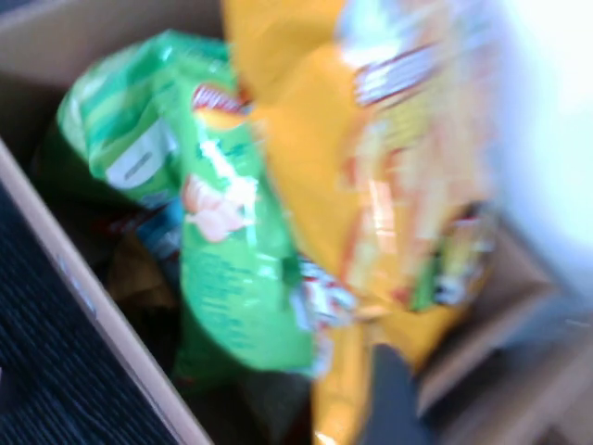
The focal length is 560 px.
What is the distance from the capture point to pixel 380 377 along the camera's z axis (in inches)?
3.98

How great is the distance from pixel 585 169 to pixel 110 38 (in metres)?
0.330

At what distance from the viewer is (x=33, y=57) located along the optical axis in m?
0.371

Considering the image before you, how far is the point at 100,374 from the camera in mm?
408

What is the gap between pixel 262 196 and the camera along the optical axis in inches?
12.77

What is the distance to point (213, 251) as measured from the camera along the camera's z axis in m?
0.339

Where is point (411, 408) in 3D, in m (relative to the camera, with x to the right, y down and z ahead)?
(0.018, 0.027, 0.089)

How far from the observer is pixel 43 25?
0.358 metres

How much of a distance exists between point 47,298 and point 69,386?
67 mm

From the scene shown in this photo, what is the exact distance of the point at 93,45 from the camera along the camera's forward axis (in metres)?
0.401

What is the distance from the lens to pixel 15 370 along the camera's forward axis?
0.400m

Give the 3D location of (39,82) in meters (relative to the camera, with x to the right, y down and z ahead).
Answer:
(-0.176, -0.105, 0.392)

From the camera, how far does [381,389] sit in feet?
0.316

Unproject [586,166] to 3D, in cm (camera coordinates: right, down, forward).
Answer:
(17.5, -4.1, 33.9)
